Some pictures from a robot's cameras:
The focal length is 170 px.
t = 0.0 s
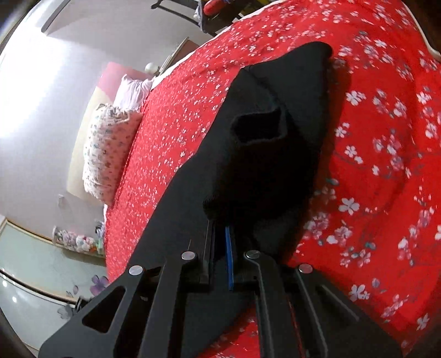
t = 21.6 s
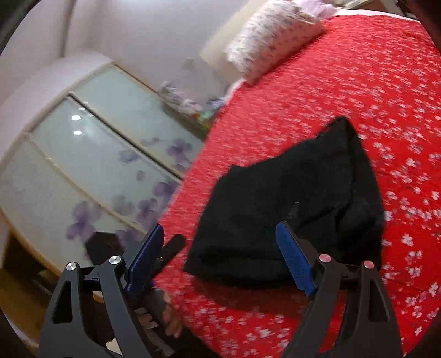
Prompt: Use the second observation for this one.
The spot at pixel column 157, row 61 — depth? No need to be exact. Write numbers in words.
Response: one hundred seventy centimetres

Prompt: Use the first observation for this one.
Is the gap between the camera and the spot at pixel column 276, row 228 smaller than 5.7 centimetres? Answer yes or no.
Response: no

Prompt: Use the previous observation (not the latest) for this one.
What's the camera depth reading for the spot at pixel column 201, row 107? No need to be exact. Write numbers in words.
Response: twenty-eight centimetres

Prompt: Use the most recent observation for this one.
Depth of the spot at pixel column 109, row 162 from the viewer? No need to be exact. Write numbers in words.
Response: one hundred forty-eight centimetres

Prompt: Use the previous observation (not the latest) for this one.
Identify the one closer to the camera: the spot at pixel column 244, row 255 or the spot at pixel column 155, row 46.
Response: the spot at pixel column 244, row 255

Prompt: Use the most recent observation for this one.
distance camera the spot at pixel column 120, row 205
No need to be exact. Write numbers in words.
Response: one hundred forty-four centimetres

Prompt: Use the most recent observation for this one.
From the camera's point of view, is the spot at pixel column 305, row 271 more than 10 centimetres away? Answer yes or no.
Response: no

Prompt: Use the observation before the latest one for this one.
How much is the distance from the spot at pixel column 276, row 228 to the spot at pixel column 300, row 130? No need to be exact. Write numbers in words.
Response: six centimetres

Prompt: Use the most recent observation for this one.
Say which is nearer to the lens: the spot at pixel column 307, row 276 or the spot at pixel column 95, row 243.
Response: the spot at pixel column 307, row 276

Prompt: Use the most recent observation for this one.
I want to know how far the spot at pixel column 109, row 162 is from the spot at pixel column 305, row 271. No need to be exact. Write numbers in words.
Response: one hundred eighty-six centimetres

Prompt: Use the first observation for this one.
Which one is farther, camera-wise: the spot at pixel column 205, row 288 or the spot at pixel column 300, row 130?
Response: the spot at pixel column 300, row 130

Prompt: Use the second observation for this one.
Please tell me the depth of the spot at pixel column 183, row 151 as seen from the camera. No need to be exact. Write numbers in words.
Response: two hundred ten centimetres

